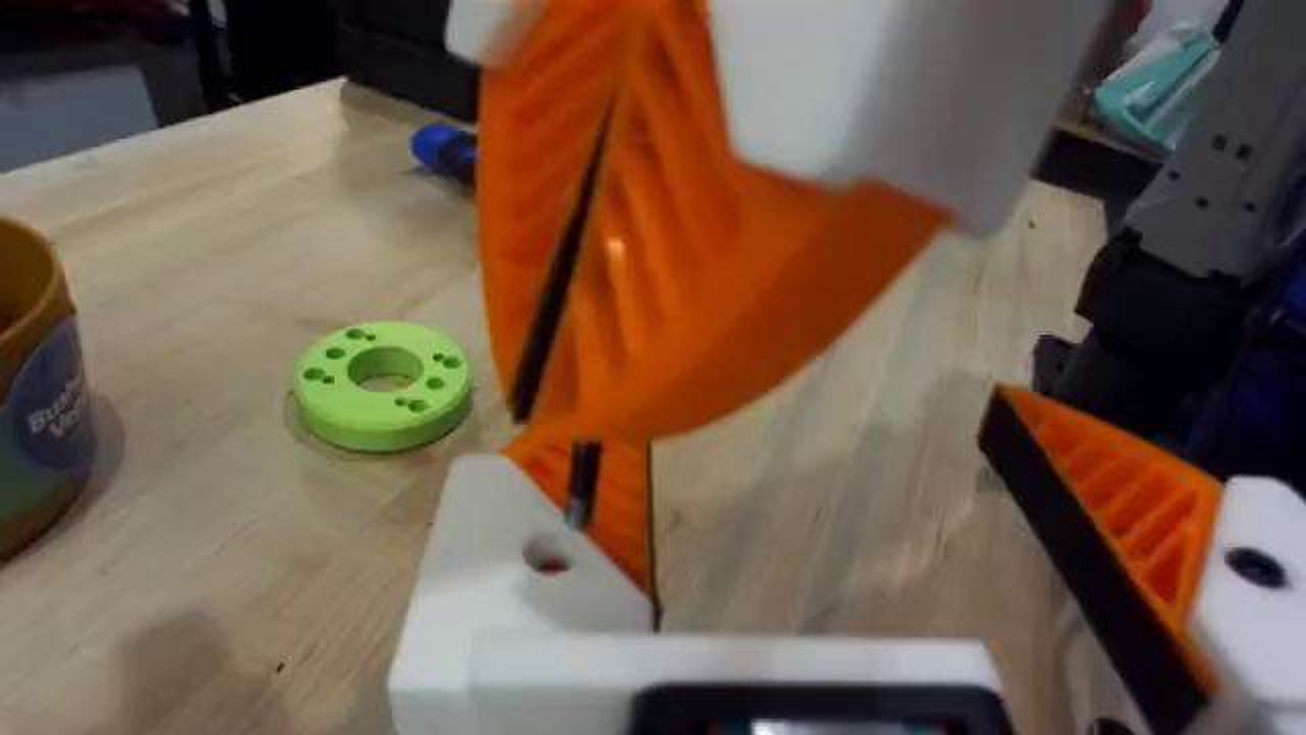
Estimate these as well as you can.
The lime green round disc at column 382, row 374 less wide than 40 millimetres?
No
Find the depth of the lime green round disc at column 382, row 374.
The camera is separated from the lime green round disc at column 382, row 374 by 414 millimetres.
